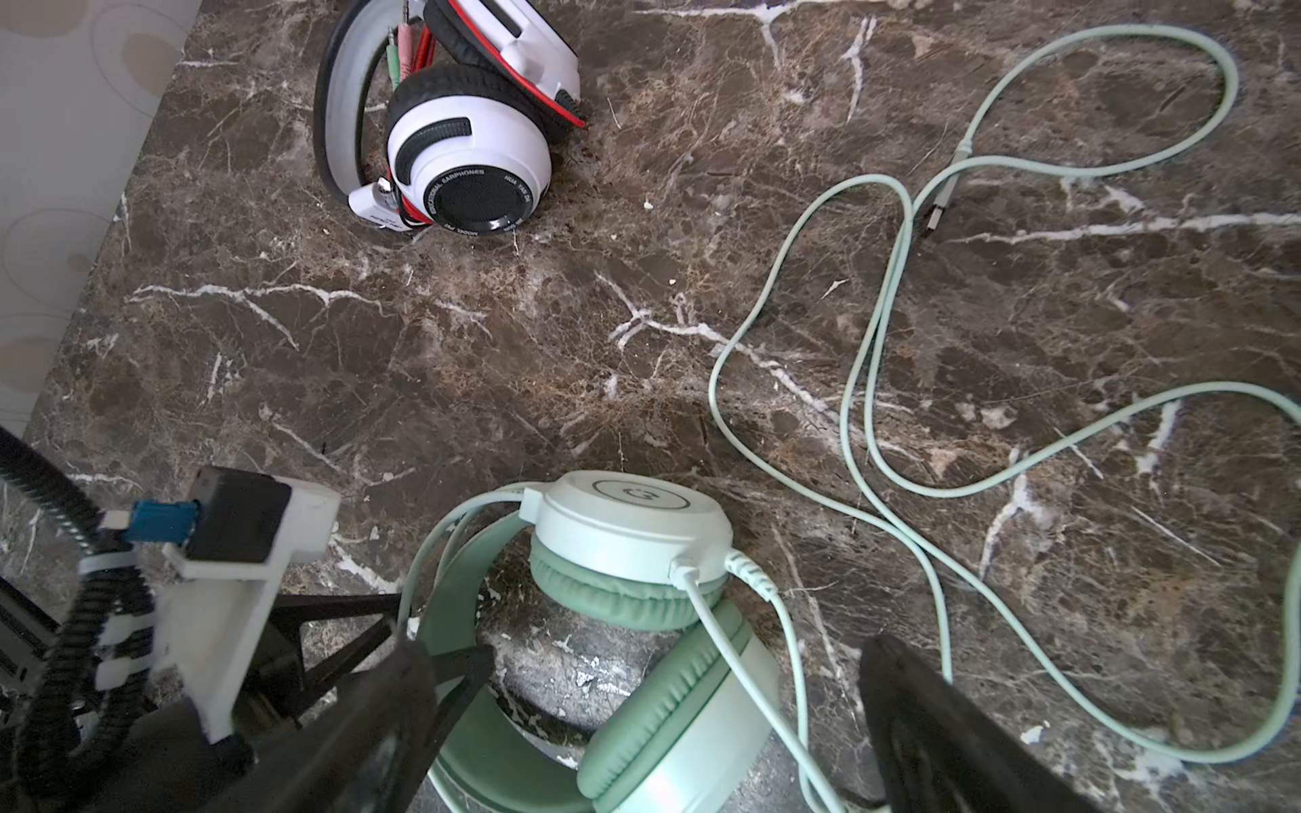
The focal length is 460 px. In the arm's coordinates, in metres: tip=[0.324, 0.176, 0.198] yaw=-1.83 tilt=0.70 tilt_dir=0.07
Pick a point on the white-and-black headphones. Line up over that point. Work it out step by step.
White-and-black headphones: at (476, 114)
Where the gripper would land: (709, 575)
Gap right in the image ≈ -0.120 m
Gap up in the image ≈ 0.228 m
Image right, in the arm's axes = (cos(yaw), sin(yaw)) = (cos(-1.83), sin(-1.83)) = (-0.256, -0.967)
Image up, in the arm's axes = (-sin(yaw), cos(yaw)) = (0.967, -0.256)
Move = gap right × image right + gap up × image up = -0.120 × (-0.256, -0.967) + 0.228 × (0.967, -0.256) = (0.251, 0.058) m
Target = tip + move = (0.324, 0.176) + (0.251, 0.058) = (0.575, 0.234) m
Distance to move = √(0.251² + 0.058²) = 0.258 m
Lined up to begin with (within 0.02 m)? 0.258 ≥ 0.02, so no
